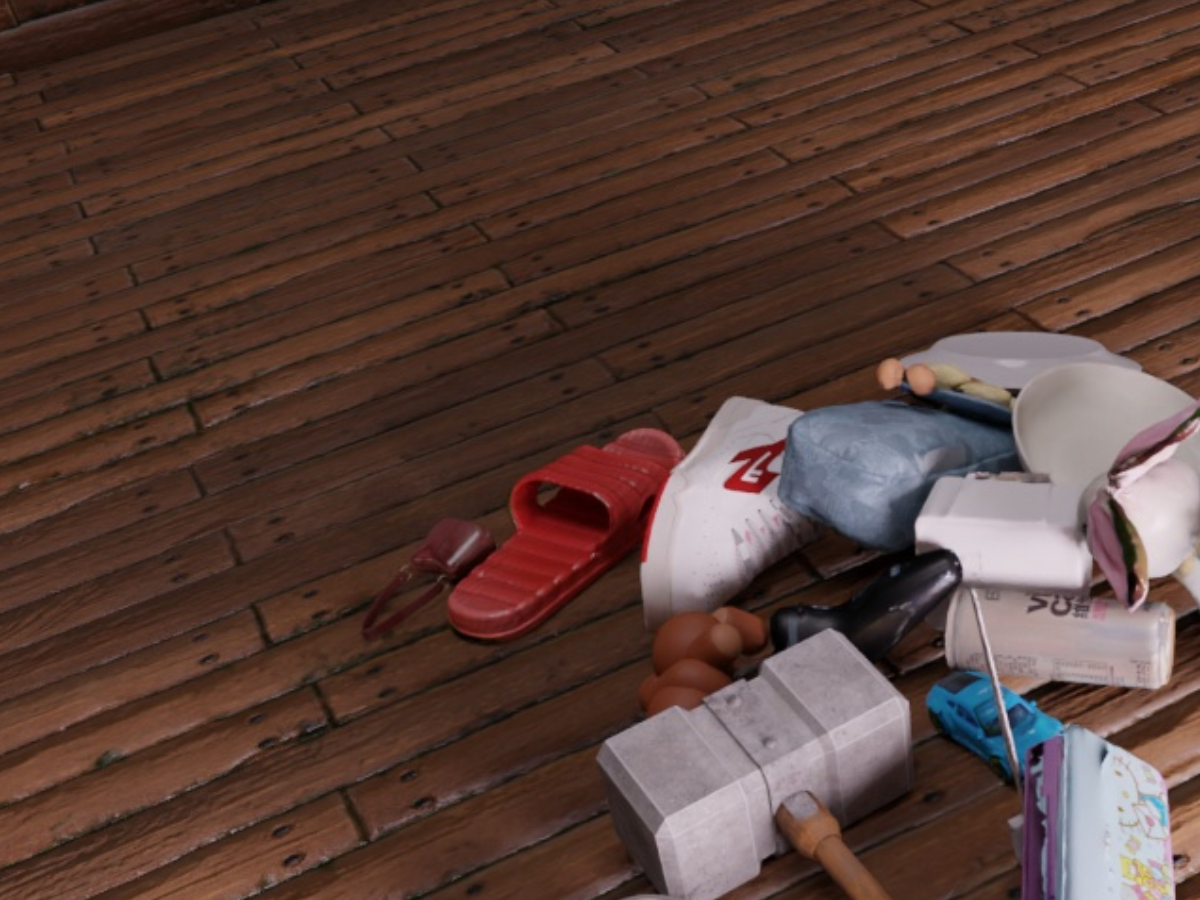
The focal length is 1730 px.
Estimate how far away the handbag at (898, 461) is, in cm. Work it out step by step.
Edge pixels: (778, 492), (1017, 453)
True size across the view ≈ 16.8 cm
Size in the image = √((1017 − 778)² + (492 − 453)²) = 242 px
Depth = focal length × true size ÷ size in the image = 1730 × 16.8 ÷ 242 = 120.1 cm
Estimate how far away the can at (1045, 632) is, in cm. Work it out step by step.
Edge pixels: (943, 628), (1174, 648)
True size across the view ≈ 14.4 cm
Size in the image = √((1174 − 943)² + (648 − 628)²) = 232 px
Depth = focal length × true size ÷ size in the image = 1730 × 14.4 ÷ 232 = 107.4 cm
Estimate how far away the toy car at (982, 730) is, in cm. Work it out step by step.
Edge pixels: (938, 681), (1033, 748)
True size across the view ≈ 7.0 cm
Size in the image = √((1033 − 938)² + (748 − 681)²) = 116 px
Depth = focal length × true size ÷ size in the image = 1730 × 7.0 ÷ 116 = 104.4 cm
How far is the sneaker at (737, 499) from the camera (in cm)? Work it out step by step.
Edge pixels: (726, 400), (726, 603)
True size across the view ≈ 14.3 cm
Size in the image = 603 − 400 = 203 px
Depth = focal length × true size ÷ size in the image = 1730 × 14.3 ÷ 203 = 121.9 cm
